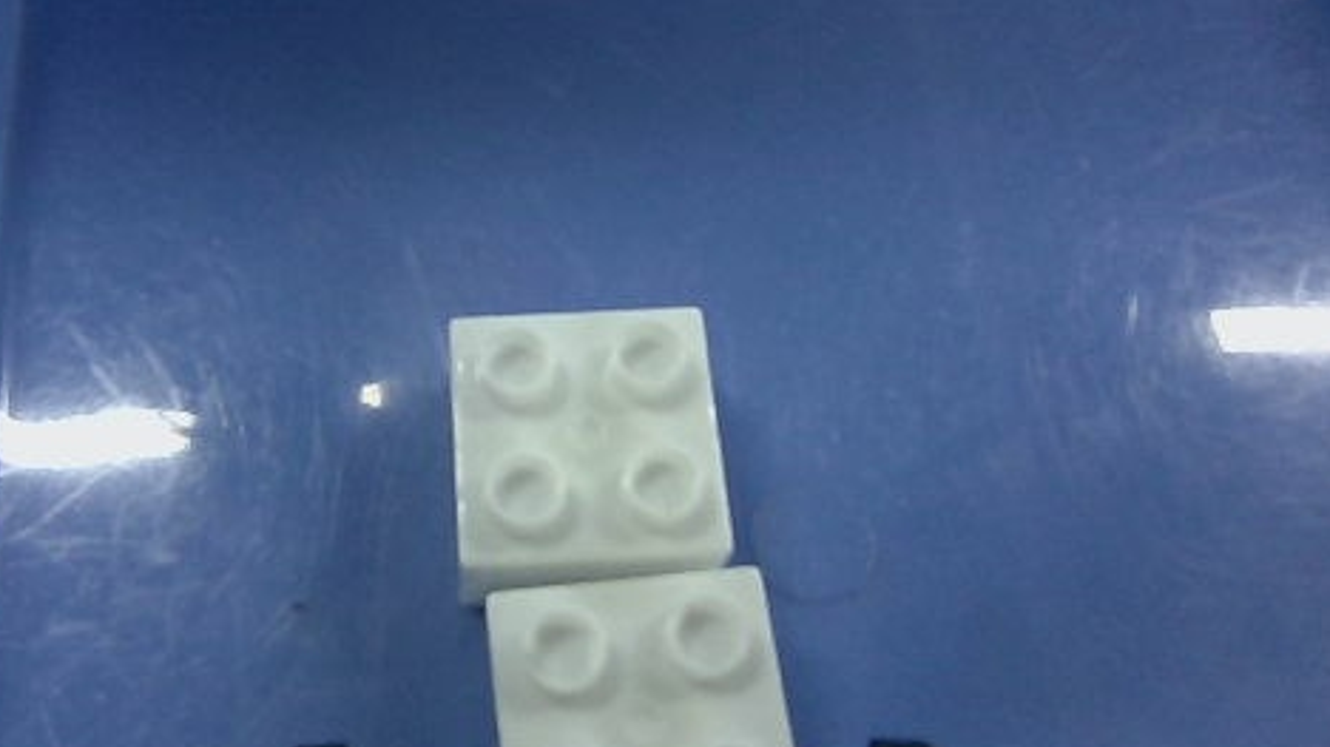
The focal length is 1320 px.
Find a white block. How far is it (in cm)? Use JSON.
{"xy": [646, 739], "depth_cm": 14.6}
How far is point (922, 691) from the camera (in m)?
0.17
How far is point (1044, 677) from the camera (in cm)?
16.8
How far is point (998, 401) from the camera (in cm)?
18.3
